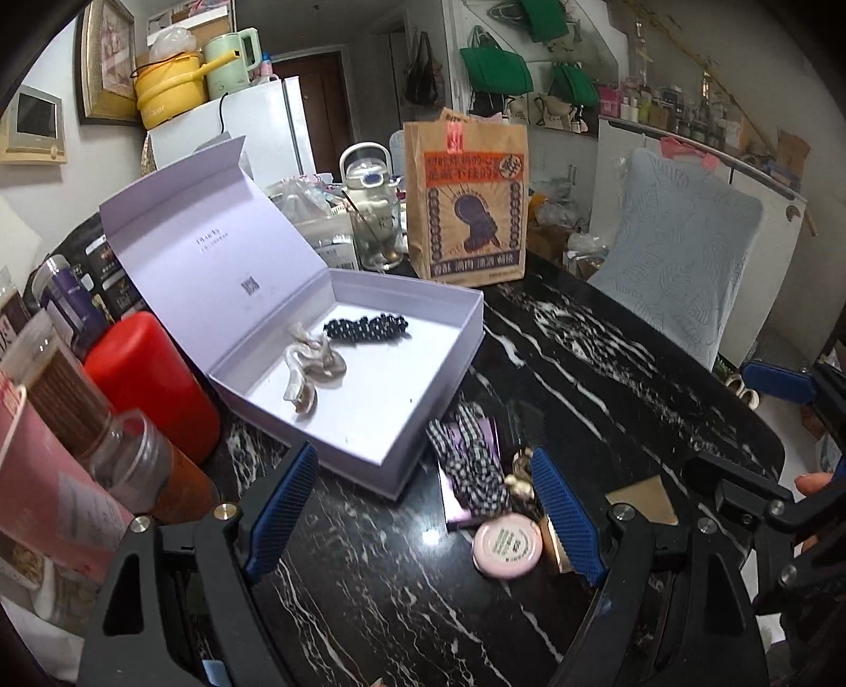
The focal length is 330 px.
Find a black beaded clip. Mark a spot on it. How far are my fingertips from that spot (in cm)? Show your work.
Where the fingertips would meet: at (420, 442), depth ≈ 13.1 cm
Black beaded clip: at (365, 328), depth ≈ 37.4 cm
Ahead = object depth - fingertip depth = 37.4 - 13.1 = 24.3 cm
Right of the fingertips ≈ -6.5 cm
Down from the fingertips ≈ -6.9 cm
Total distance = sqrt(ahead^2 + right^2 + down^2) = sqrt(24.3^2 + (-6.5)^2 + (-6.9)^2) = 26.1 cm
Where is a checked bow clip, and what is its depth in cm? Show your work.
Location: (472, 464)
Opposite edges: (446, 475), (490, 453)
Apparent span = sqrt((490 - 446)^2 + (475 - 453)^2) = 49 px
Physical span ≈ 3.4 cm
Depth = focal length * physical span / apparent span = 330 * 3.4 / 49 = 22.9 cm
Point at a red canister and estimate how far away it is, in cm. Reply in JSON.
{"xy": [153, 380], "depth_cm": 21.0}
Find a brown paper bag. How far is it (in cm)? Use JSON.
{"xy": [467, 205], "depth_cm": 37.5}
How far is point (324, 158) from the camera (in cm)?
318.3
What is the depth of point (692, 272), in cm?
61.3
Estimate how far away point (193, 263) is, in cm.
29.5
